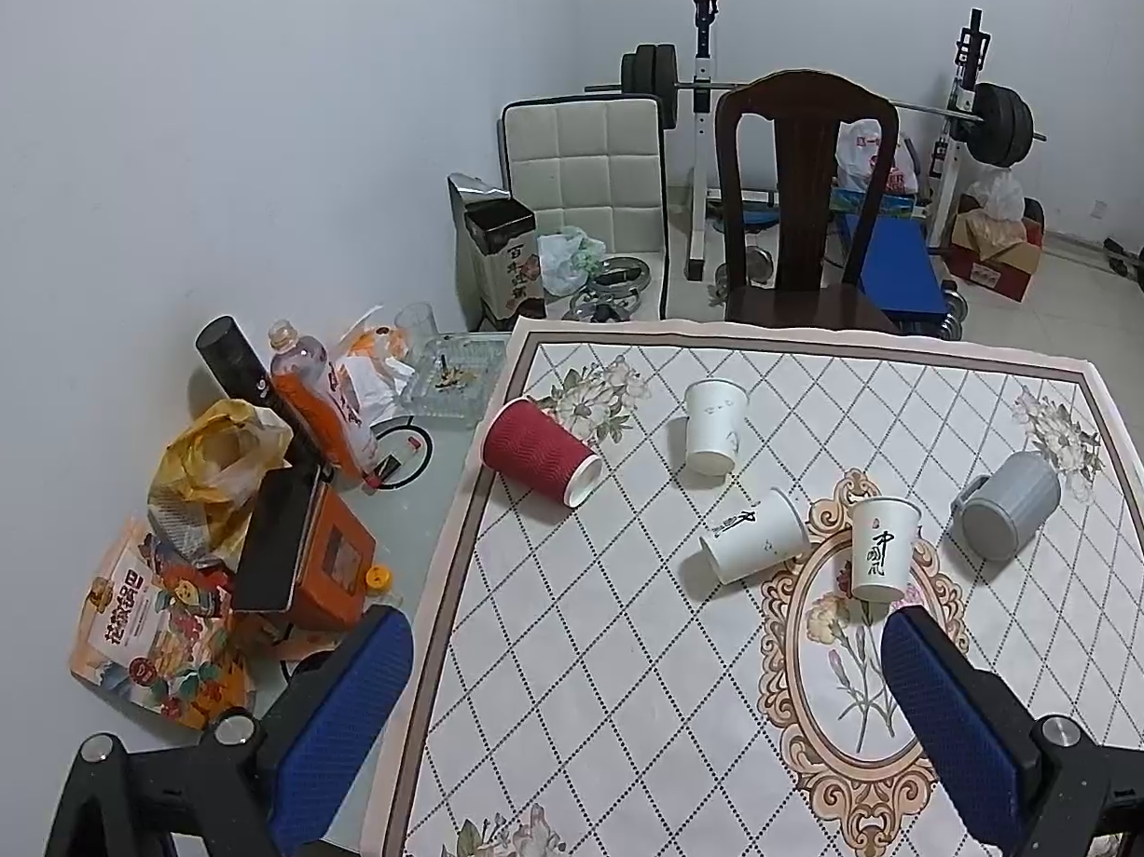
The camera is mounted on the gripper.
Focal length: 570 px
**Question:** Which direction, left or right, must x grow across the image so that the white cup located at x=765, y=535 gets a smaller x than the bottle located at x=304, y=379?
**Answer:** left

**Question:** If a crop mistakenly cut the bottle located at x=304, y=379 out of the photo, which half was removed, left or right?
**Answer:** left

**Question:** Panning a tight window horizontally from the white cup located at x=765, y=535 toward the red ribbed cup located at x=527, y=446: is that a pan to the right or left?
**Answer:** left

